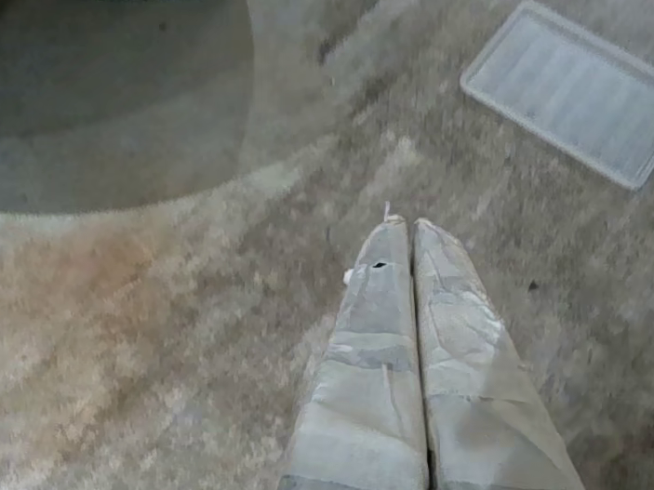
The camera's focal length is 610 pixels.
I want the one farther from the camera, the point at <232, 430> or the point at <132, 151>. Reply in plain English.
The point at <132, 151> is farther.

Looking at this photo, what's the depth of the point at <26, 424>? Report lengths in m. No need to be exact. Reply in plain English.
Roughly 0.66 m.

What's the depth of the point at <524, 269> in this frame? Report lengths in m. No need to be exact. Reply in plain English.
That's 0.71 m.

Depth to the point at <193, 417>, please. Report lengths in m. No need to be exact. Reply in plain English.
The camera is 0.66 m from the point at <193, 417>.

Could you estimate how far the point at <83, 62> is from the camera? Report lengths in m. No need to be exact. Reply in plain English.
The point at <83, 62> sits about 0.84 m away.

Camera-to-point at <210, 367> range? Report lengths in m. No need to be exact. Reply in plain English.
The point at <210, 367> sits about 0.68 m away.

Estimate the real-world distance between the point at <132, 151> and the point at <26, 424>. Report lengths in m. No need to be exact. Reply in plain English.
They're about 0.35 m apart.

